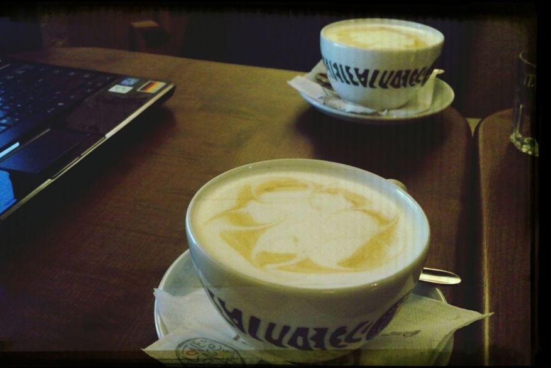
For the log: distance between the white saucer at (188, 282) and the large cappuccino cup at (305, 253)? Answer: That's roughly 8.2cm.
the white ceramic cup at (307, 304), width Answer: I'd say 10.3cm.
What would the white saucer at (188, 282) measure tip to tip? Answer: My estimate is 16.3cm.
